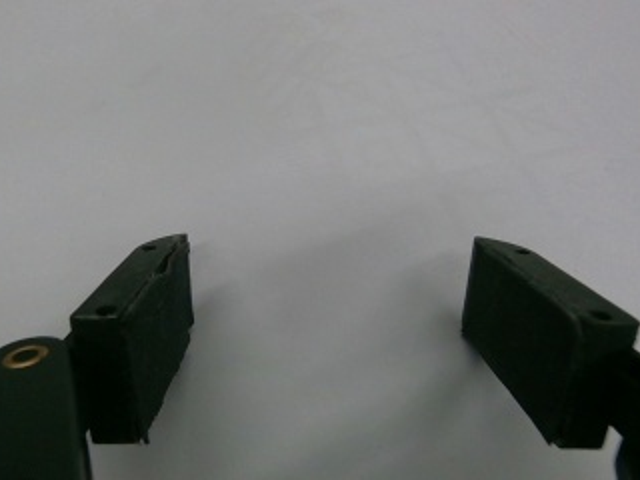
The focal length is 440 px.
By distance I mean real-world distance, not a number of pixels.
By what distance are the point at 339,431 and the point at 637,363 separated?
79mm

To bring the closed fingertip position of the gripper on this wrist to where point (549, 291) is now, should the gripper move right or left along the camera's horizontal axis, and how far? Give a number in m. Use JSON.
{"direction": "right", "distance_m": 0.041}

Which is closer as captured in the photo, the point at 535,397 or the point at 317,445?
the point at 535,397

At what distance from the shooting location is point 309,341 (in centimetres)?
14.0

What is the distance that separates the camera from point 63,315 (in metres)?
0.13

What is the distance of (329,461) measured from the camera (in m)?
0.12

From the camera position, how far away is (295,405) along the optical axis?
0.13 metres

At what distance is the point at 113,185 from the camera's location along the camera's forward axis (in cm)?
16.0

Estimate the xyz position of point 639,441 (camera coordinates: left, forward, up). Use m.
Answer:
(-0.049, 0.070, -0.031)

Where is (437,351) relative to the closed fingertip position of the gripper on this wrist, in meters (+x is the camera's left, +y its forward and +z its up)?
(-0.037, 0.030, -0.028)

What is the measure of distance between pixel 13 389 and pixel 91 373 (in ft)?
0.04

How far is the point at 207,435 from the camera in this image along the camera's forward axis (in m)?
0.12

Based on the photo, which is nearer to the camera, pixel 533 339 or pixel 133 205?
pixel 533 339

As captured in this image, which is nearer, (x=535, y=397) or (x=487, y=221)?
(x=535, y=397)

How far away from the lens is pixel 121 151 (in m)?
0.17

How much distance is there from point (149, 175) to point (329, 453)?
11.7 cm

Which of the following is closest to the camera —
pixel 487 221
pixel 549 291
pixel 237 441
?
pixel 549 291

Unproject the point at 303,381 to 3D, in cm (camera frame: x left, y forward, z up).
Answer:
(0.5, 13.4, -4.4)

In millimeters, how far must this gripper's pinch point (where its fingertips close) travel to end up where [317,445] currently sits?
53

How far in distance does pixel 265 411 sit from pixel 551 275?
86 mm

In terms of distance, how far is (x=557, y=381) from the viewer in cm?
7.8

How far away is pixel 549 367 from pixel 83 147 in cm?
17.2

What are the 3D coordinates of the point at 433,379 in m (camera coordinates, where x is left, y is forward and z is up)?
(-0.035, 0.138, -0.043)

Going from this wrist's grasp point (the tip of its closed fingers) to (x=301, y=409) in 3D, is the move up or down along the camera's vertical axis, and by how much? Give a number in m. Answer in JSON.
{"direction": "down", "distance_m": 0.043}

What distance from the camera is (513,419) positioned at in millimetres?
136

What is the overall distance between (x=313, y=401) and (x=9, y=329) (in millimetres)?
98

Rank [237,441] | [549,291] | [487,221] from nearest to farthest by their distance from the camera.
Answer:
[549,291] < [237,441] < [487,221]
